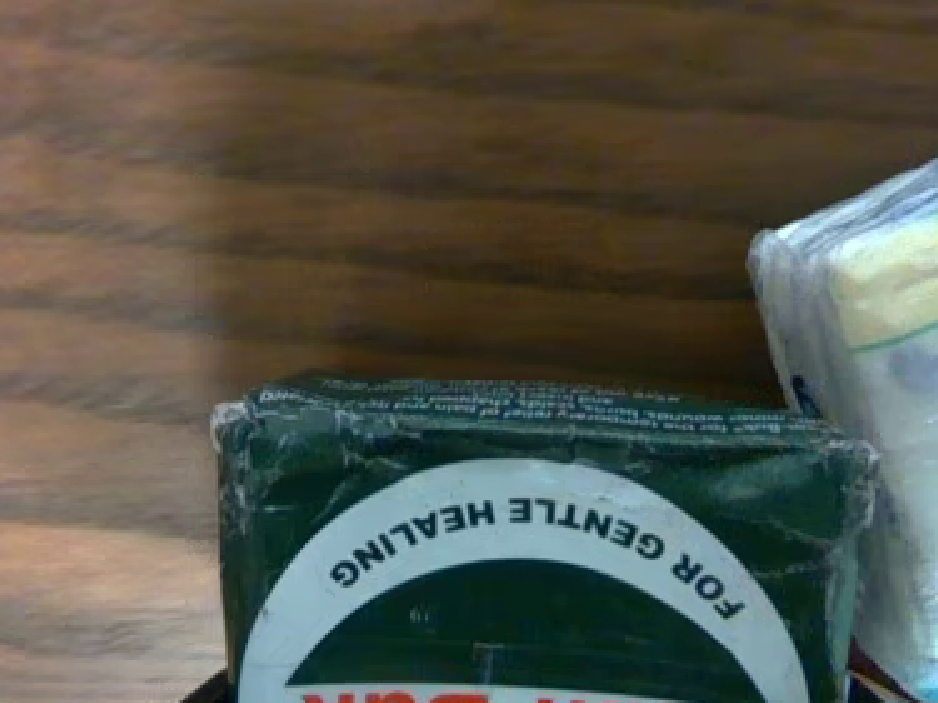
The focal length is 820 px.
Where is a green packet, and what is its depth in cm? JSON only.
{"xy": [541, 564], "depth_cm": 7.3}
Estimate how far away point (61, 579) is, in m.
0.113
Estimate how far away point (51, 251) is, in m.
0.102
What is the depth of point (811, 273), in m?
0.075
